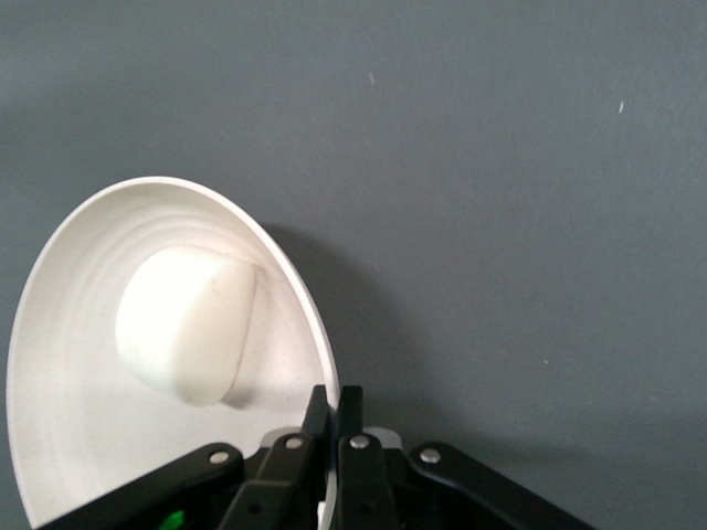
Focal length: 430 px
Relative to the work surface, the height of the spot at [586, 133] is 0.0 cm.
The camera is 20.0 cm above the work surface.
